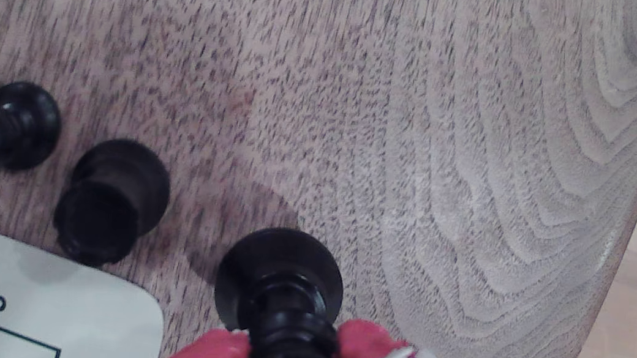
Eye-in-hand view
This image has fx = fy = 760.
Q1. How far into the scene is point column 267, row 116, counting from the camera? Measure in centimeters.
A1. Roughly 15.9 cm.

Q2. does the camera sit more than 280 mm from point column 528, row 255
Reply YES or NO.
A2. NO

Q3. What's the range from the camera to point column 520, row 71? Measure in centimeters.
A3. 16.4 cm from the camera.

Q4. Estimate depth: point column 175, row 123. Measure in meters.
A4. Point column 175, row 123 sits about 0.157 m away.

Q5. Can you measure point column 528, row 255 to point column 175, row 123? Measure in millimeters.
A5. Roughly 86 mm in a straight line.

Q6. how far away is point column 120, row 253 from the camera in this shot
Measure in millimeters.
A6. 127 mm from the camera.

